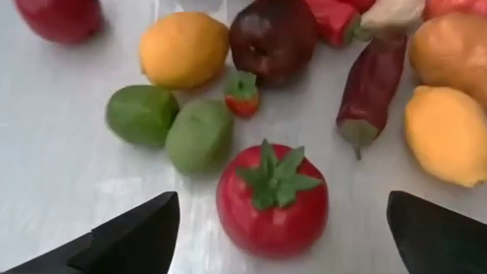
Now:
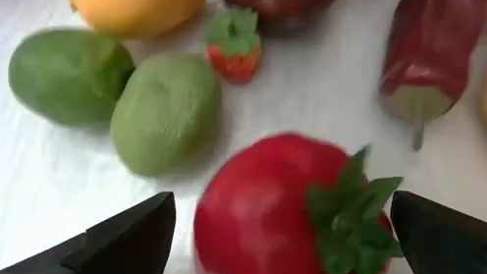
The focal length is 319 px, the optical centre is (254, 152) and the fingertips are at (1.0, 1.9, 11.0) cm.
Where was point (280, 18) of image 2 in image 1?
[270, 77]
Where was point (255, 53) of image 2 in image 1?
[255, 99]
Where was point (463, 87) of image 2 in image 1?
[385, 121]
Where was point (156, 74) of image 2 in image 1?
[193, 112]
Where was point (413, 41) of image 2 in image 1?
[355, 92]
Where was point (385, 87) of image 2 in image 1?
[338, 121]
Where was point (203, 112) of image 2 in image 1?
[223, 135]
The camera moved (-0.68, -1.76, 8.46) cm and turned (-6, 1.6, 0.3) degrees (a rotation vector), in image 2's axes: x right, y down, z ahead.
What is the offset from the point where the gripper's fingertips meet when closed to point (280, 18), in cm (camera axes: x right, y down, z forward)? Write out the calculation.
Same point in image 1: (270, 77)
Lens distortion: small
Without the rotation = (270, 77) rotated by (6, -1.6, -0.3) degrees = (261, 41)
Parallax in y = 41 - 18 = 23 px
Pixels from centre = 41 - 152 = -111 px
Depth = (focal length * move down - pixels from centre * move ahead) / parallax = (319 * (-1.76) - (-111) * 8.46) / 23 = (-561.44 - (-939.06)) / 23 = 377.62 / 23 = 16.4 cm
Right of the camera = (x - centre x) * depth / focal length = (280 - 254) * 16.4 / 319 = 1.3 cm
Down from the camera = (y - centre y) * depth / focal length = (18 - 152) * 16.4 / 319 = -6.9 cm
Offset = (right, down, depth) - fingertips = (1.3, -6.9, 16.4) - (1.0, 1.9, 11.0) = (0.3, -8.8, 5.4) cm
Between the fingers? no
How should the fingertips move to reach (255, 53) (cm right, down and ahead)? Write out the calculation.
Same point in image 1: (255, 99)
Lens distortion: small
Without the rotation = (255, 99) rotated by (6, -1.6, -0.3) degrees = (246, 64)
Parallax in y = 64 - 53 = 11 px
Pixels from centre = 64 - 152 = -88 px
Depth = (focal length * move down - pixels from centre * move ahead) / parallax = (319 * (-1.76) - (-88) * 8.46) / 11 = (-561.44 - (-744.48)) / 11 = 183.04 / 11 = 16.6 cm
Right of the camera = (x - centre x) * depth / focal length = (255 - 254) * 16.6 / 319 = 0.1 cm
Down from the camera = (y - centre y) * depth / focal length = (53 - 152) * 16.6 / 319 = -5.2 cm
Offset = (right, down, depth) - fingertips = (0.1, -5.2, 16.6) - (1.0, 1.9, 11.0) = (-0.9, -7.1, 5.6) cm
Between the fingers? no
